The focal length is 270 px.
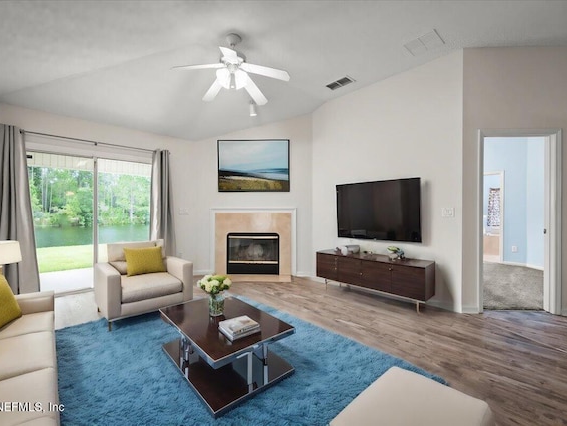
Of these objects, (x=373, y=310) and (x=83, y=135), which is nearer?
(x=373, y=310)

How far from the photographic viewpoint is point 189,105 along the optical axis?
413cm

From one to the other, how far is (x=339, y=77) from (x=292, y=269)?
3264 millimetres

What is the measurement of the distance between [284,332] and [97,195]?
4001 mm

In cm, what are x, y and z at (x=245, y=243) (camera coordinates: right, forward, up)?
(-74, 527, -60)

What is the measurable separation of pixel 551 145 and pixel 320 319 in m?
3.33

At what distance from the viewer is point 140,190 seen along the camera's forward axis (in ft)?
15.9

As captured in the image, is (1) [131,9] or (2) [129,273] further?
(2) [129,273]

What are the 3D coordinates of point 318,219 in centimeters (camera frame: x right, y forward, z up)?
(61, 493, -13)

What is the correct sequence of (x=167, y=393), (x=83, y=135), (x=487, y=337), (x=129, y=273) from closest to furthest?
(x=167, y=393) → (x=487, y=337) → (x=129, y=273) → (x=83, y=135)

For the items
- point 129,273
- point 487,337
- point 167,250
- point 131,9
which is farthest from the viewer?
point 167,250

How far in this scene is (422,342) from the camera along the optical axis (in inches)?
104

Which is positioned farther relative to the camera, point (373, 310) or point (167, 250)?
point (167, 250)

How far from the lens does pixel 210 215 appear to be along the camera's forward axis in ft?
17.2

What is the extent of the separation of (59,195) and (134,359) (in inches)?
123

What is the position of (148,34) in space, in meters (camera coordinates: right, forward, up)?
(-1.29, 2.58, 1.71)

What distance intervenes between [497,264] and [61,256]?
8.11 metres

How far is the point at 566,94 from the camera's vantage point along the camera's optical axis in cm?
323

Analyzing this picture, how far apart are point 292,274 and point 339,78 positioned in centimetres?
334

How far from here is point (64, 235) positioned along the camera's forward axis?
4018 millimetres

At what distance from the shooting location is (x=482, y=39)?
307cm

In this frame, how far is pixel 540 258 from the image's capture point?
5.44 meters

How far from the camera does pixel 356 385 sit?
1.95 m
